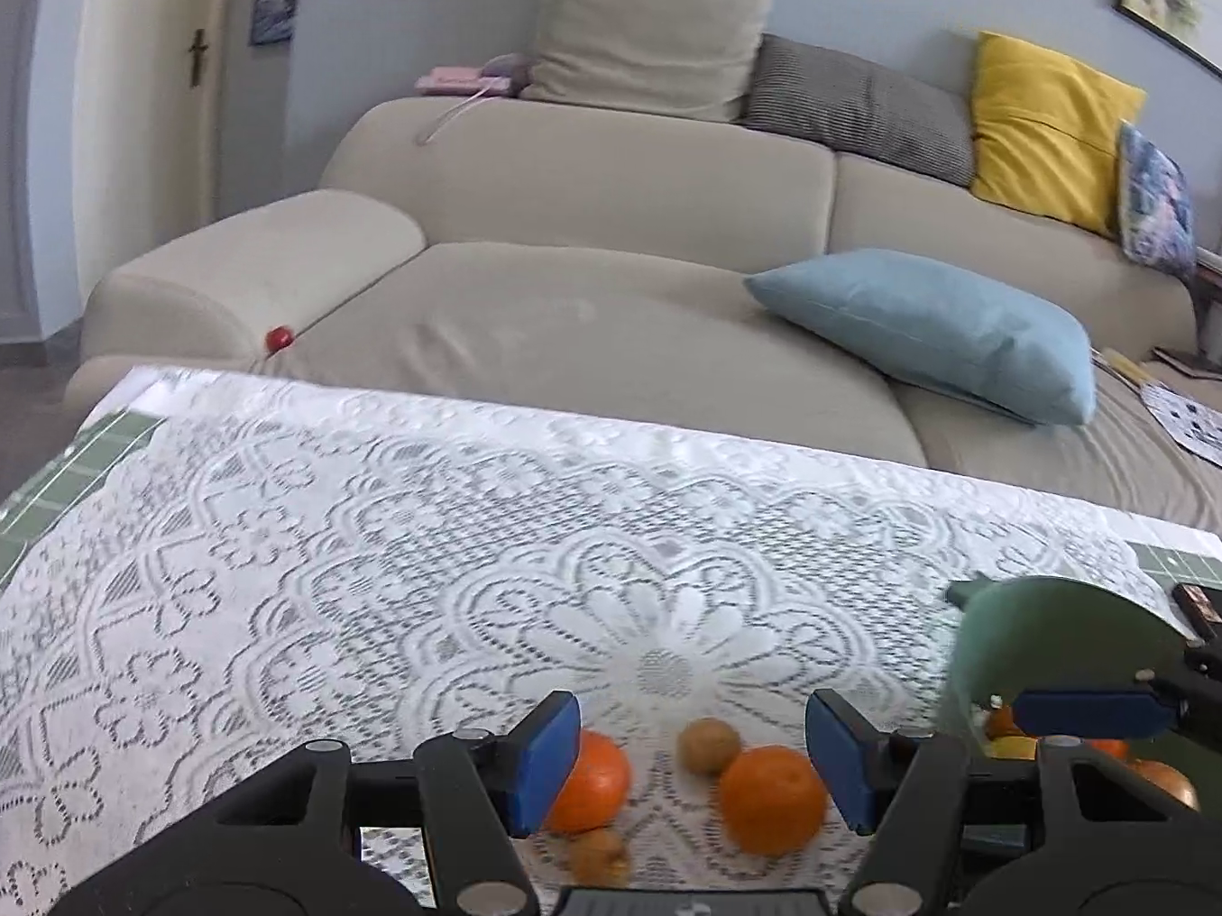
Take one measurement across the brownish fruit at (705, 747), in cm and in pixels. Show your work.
Actual size: about 2.7 cm
Opposite edges: (685, 768), (728, 725)
Apparent size = sqrt((728 - 685)^2 + (768 - 725)^2) = 61 px
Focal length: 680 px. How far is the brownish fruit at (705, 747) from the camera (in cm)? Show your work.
Depth = focal length * actual size / apparent size = 680 * 2.7 / 61 = 30.1 cm
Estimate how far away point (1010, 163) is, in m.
1.10
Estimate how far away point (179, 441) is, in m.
0.43
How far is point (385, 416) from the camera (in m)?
0.51
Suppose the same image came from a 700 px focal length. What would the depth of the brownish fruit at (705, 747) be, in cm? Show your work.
Depth = focal length * actual size / apparent size = 700 * 2.7 / 61 = 31.0 cm
